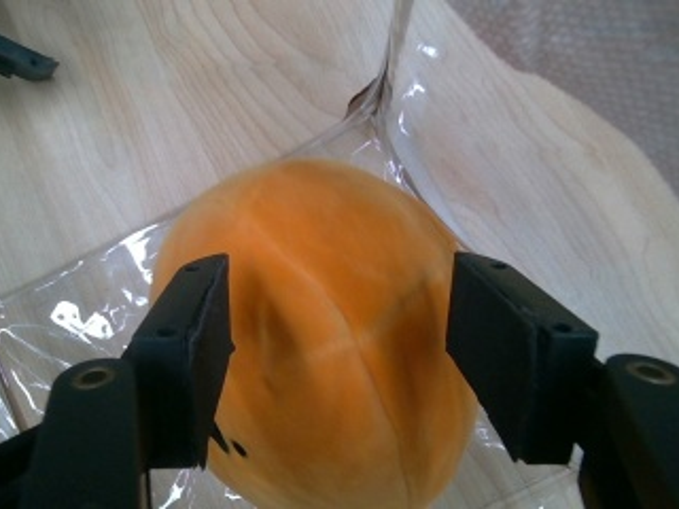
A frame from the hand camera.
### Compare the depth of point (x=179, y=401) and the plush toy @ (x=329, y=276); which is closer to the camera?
point (x=179, y=401)

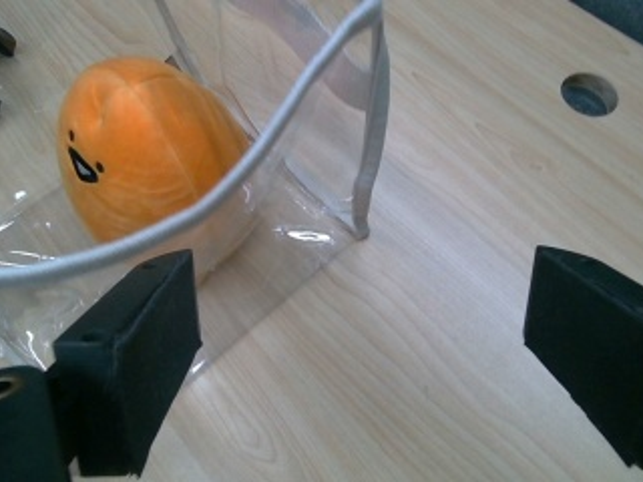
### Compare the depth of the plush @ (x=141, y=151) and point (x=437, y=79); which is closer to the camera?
the plush @ (x=141, y=151)

